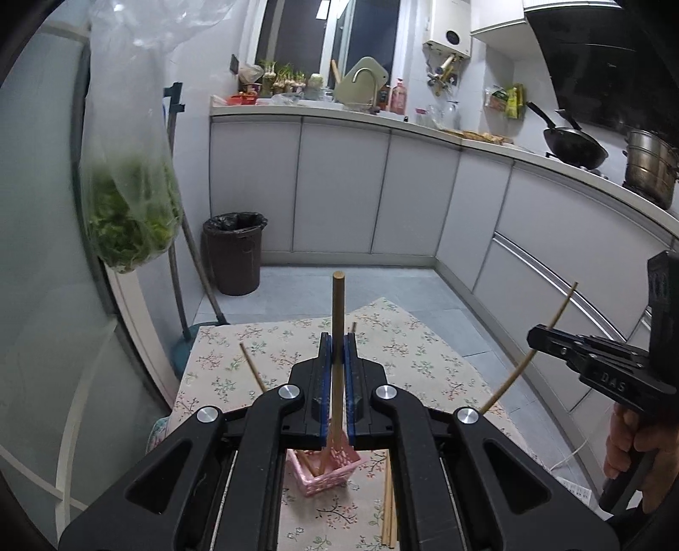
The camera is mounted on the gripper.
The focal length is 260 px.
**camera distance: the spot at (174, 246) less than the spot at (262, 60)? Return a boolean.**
true

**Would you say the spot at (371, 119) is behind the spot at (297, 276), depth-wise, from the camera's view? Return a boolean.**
false

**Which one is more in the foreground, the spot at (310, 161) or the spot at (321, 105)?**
the spot at (310, 161)

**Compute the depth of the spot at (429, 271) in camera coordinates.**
148 cm

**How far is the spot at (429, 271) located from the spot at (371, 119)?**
90 cm

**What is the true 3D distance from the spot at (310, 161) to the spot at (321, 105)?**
65 cm

